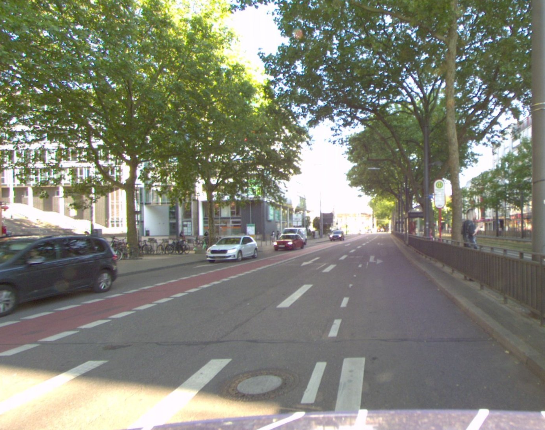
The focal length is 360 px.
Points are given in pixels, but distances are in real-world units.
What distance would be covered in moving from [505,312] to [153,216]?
74.7 metres

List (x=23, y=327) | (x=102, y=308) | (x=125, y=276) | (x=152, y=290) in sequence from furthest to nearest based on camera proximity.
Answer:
(x=125, y=276) → (x=152, y=290) → (x=102, y=308) → (x=23, y=327)

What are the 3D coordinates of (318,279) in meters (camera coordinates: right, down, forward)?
(1.62, 2.21, 12.03)

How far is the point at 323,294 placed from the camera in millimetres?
9126

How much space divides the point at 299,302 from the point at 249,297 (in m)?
1.72

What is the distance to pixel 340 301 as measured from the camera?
8.15 metres

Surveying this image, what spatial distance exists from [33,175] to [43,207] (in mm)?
52303

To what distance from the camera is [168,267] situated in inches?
740

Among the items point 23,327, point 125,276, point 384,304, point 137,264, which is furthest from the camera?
point 137,264

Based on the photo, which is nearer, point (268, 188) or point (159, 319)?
point (159, 319)

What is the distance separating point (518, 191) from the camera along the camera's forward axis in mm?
38676

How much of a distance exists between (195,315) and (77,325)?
2.11 m

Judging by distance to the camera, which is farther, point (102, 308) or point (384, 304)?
point (102, 308)

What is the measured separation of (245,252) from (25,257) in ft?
41.4

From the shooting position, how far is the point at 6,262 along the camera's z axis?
10.6 m

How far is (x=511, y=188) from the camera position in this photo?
38831 mm

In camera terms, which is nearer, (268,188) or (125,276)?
(125,276)

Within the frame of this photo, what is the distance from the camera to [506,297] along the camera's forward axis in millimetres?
5332

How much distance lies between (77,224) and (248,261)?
52904 millimetres

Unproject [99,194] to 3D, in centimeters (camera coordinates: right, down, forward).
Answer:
(-1232, -146, 3121)

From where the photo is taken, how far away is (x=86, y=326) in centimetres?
779

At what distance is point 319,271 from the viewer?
14546mm

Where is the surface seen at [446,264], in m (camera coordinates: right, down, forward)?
(5.46, 1.55, 10.24)
